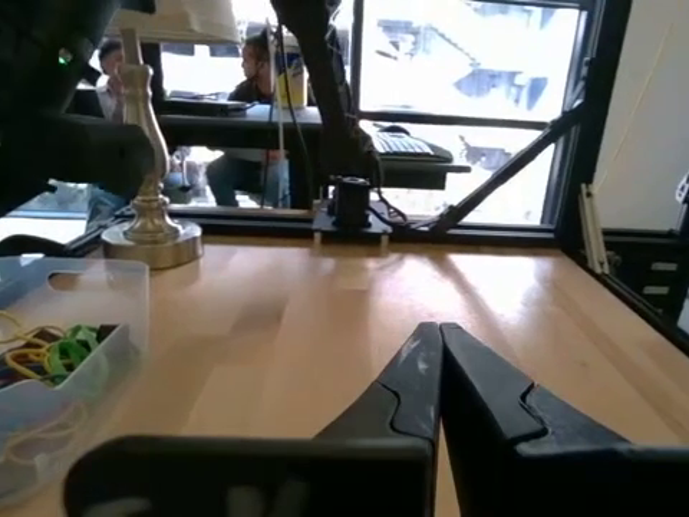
the point at (507, 185) depth value (cm) ... 78.6
the point at (3, 129) depth value (cm) ... 26.4
the point at (471, 328) ↔ the point at (122, 175) distance (cm) ... 35.9
the point at (122, 175) z distance from camera (cm) ... 29.0
lens-to-point at (471, 328) distance (cm) ... 49.2
spatial distance the point at (507, 185) to the point at (3, 129) (cm) ... 70.2
depth order the point at (666, 290) vs the point at (79, 338) - farther ... point at (666, 290)
sensor-to-point at (454, 131) distance (cm) ... 256.1
